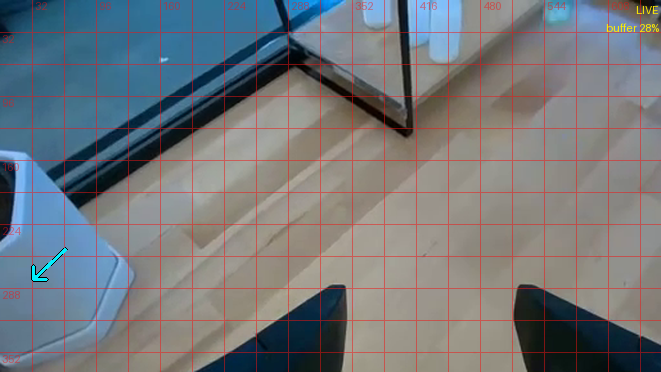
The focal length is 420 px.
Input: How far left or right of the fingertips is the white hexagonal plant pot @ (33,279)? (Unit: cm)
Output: left by 26.6 cm
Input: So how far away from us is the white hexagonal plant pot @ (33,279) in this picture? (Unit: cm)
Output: 29.4 cm
